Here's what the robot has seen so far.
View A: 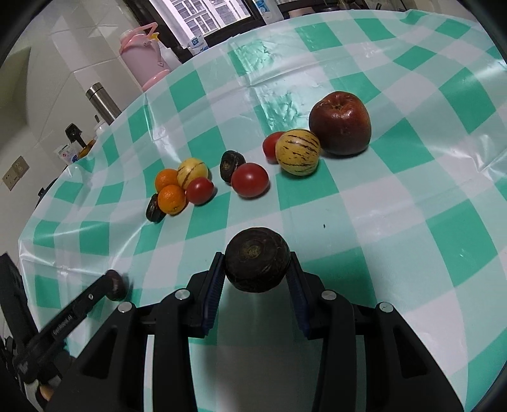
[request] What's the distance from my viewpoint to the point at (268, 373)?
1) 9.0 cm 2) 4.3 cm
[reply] 1)
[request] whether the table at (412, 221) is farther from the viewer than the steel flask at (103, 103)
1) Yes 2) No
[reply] 2)
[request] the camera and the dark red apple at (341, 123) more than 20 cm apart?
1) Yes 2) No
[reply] 2)
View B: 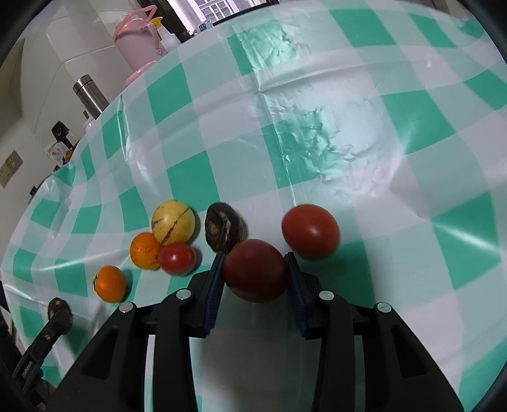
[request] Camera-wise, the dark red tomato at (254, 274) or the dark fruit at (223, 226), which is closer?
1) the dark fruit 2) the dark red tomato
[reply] 2)
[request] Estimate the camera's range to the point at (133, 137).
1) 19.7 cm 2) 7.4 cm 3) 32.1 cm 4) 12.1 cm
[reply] 1)
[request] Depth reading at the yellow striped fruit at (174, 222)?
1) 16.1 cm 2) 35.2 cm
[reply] 1)
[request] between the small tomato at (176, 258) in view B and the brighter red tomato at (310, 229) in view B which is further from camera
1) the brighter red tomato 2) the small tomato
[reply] 2)
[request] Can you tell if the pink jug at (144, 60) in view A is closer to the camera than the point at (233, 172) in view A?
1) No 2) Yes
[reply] 1)
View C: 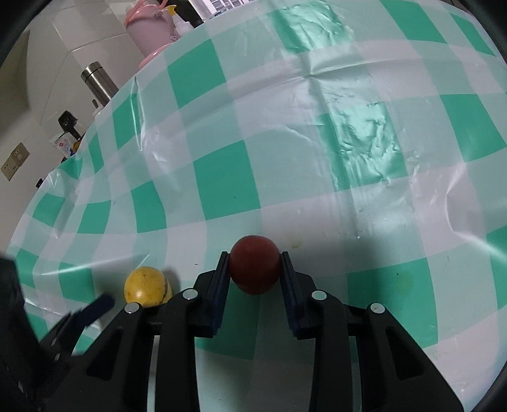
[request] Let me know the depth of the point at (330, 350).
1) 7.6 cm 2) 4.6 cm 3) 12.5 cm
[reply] 2)
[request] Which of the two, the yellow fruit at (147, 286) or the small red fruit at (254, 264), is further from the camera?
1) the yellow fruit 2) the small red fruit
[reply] 1)
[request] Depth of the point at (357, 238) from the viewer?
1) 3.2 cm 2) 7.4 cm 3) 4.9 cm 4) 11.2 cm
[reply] 4)
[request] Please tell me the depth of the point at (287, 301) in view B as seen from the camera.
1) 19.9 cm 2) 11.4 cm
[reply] 2)
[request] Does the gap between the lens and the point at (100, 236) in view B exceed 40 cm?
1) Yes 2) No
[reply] 2)
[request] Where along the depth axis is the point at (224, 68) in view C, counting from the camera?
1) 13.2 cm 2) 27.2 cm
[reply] 1)
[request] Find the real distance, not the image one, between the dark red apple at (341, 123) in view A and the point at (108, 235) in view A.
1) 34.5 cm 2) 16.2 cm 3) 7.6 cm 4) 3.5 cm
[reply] 1)
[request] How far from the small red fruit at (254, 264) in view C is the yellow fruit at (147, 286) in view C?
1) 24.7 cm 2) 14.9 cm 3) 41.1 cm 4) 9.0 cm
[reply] 4)
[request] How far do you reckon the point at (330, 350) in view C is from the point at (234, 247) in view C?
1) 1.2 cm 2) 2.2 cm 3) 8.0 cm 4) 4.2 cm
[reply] 3)
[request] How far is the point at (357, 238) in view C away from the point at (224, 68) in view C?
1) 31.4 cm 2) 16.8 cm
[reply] 2)
